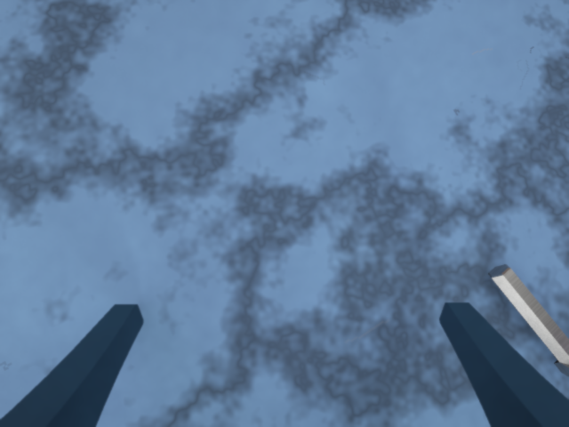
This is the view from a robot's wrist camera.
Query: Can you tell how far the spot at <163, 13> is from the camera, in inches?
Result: It's about 5 inches away.
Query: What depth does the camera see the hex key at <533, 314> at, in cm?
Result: Roughly 11 centimeters.
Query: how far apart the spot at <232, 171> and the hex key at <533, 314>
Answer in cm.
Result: I get 13 centimeters.
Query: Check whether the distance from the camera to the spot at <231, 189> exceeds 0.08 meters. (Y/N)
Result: Y
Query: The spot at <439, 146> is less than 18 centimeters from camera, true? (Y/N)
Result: Y
